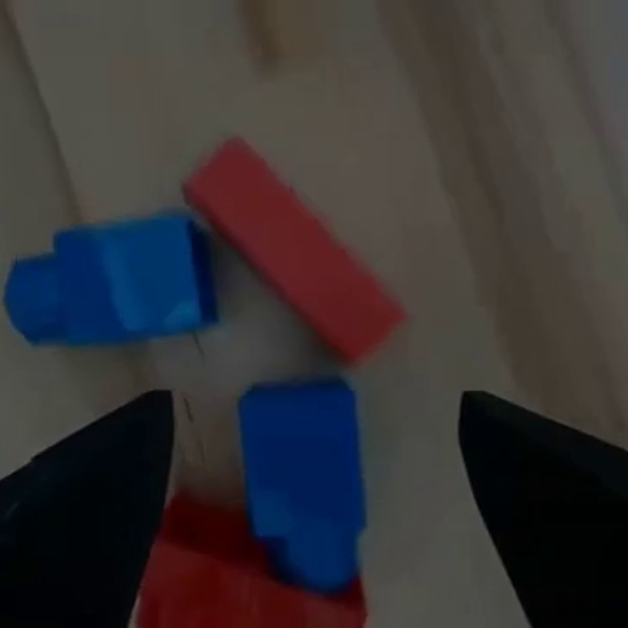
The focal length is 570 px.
I need the blue block located at 119,288 at the red bar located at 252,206. Do I move it left or right in the picture?
right
In the image, which vertical direction moves the gripper away from the red bar?
down
